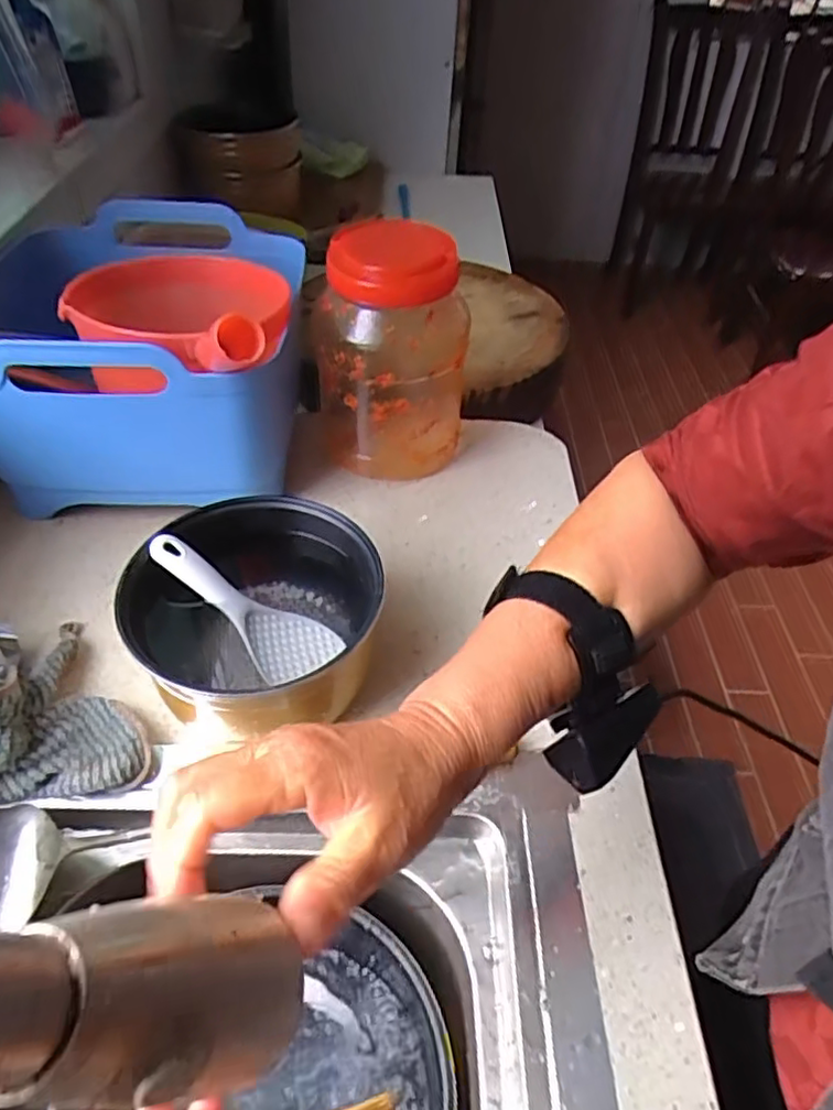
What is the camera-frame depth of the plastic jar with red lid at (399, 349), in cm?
71.2
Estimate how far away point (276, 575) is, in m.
0.49
